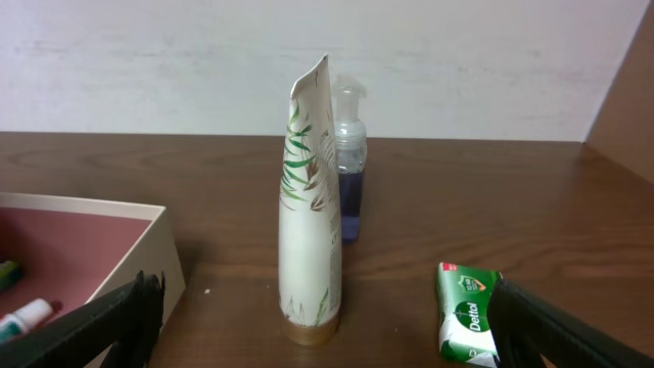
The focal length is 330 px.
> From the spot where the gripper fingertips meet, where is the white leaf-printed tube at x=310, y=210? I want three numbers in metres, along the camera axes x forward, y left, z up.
(0.107, 0.008, 0.018)
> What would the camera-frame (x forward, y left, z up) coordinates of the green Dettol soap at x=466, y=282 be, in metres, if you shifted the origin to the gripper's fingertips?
(0.196, -0.126, -0.053)
